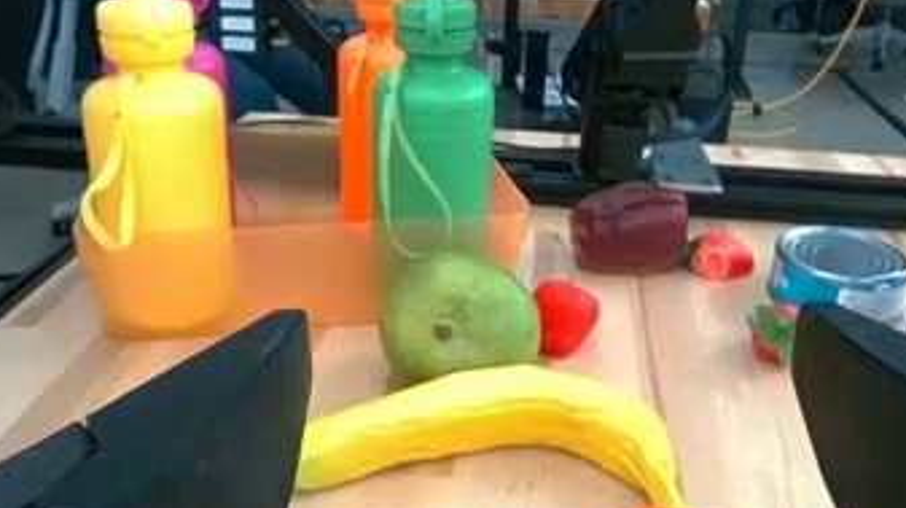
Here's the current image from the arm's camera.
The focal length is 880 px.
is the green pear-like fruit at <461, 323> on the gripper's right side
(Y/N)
N
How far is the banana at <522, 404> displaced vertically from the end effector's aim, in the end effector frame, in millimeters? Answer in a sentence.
According to the wrist camera, the banana at <522, 404> sits relative to the claw's center line at 169 millimeters down.
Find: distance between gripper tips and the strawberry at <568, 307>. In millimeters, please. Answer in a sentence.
The gap between the jaw tips and the strawberry at <568, 307> is about 383 millimeters.
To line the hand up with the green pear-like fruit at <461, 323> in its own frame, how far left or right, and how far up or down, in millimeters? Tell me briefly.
You'd move 26 millimeters left and 146 millimeters down.
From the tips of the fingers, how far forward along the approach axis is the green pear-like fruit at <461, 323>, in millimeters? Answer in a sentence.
Counting only the direction the gripper points, the green pear-like fruit at <461, 323> is ahead of the jaw tips by 277 millimeters.
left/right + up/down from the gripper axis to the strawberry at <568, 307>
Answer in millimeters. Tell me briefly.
It's 32 millimeters right and 170 millimeters down.
